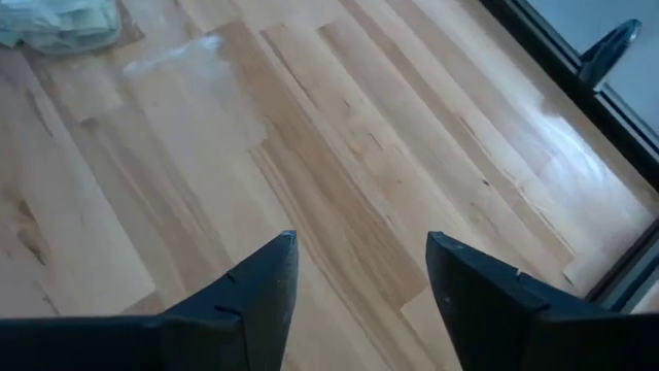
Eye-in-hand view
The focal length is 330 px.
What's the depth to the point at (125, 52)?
27.9 cm

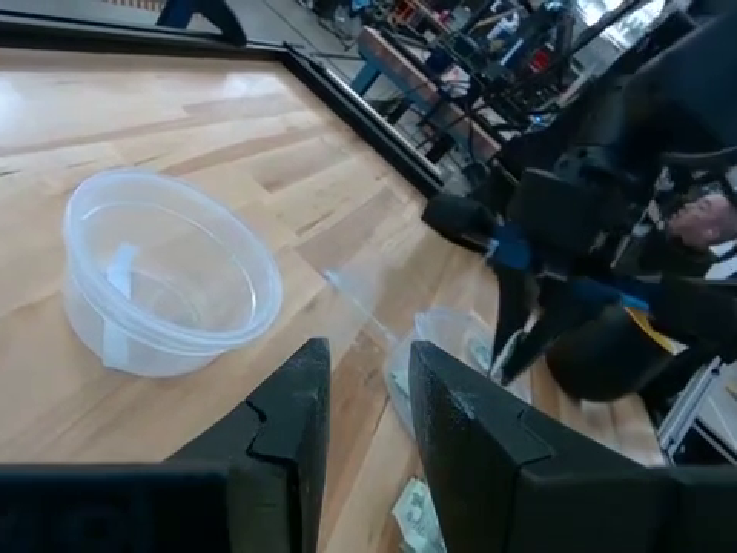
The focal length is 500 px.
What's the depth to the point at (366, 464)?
29.0 cm

